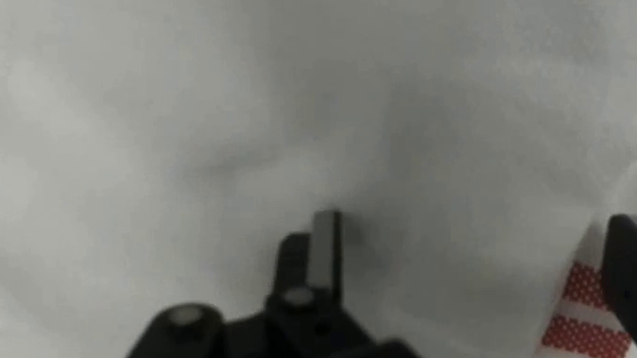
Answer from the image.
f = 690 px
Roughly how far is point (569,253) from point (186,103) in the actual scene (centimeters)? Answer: 10.7 centimetres
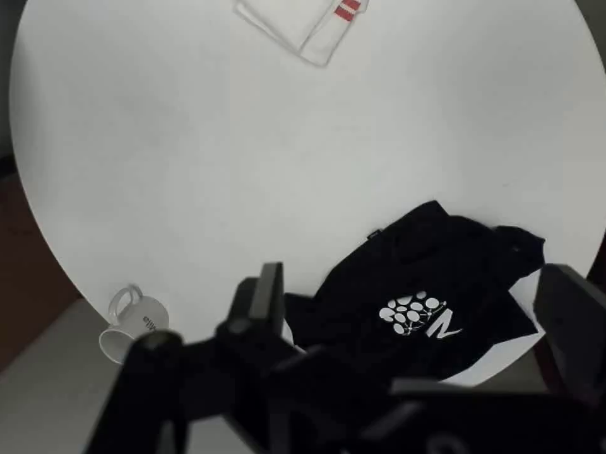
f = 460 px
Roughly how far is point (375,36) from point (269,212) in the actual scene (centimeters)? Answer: 30.2 centimetres
